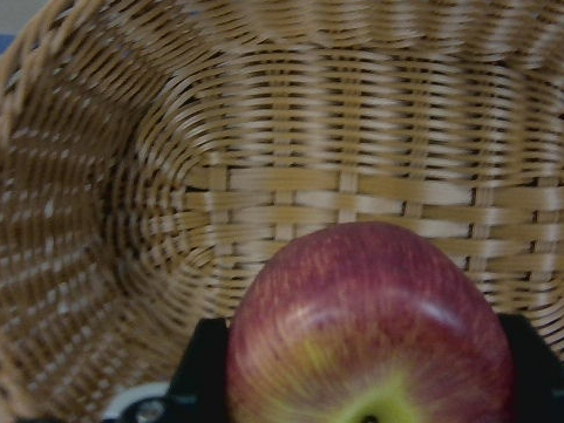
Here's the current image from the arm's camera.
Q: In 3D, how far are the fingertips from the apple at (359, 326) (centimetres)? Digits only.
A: 3.7
